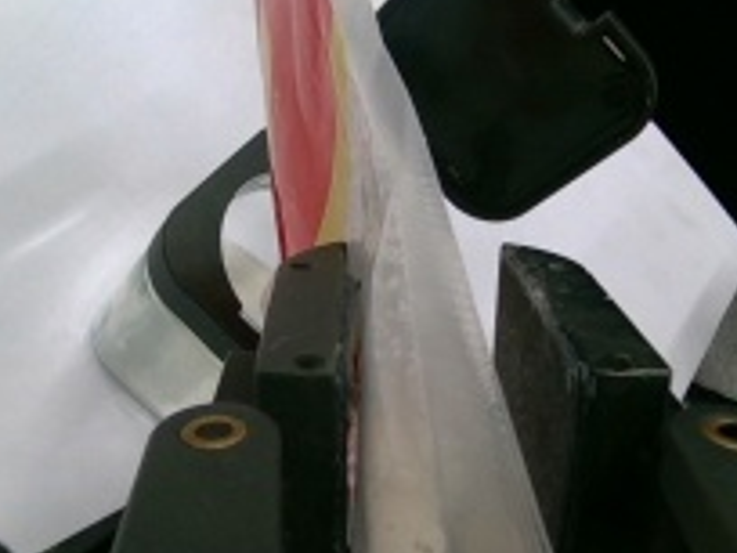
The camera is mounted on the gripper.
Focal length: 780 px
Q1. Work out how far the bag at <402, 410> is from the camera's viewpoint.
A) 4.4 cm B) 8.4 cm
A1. B

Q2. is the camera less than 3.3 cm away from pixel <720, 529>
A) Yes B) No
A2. B

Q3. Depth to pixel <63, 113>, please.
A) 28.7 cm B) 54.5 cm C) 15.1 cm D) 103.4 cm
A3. A

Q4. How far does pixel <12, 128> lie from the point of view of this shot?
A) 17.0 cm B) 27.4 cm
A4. B

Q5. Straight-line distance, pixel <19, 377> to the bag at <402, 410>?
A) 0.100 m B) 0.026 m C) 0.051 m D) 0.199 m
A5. D

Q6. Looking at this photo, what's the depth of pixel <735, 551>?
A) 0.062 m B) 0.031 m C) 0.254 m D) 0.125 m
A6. A

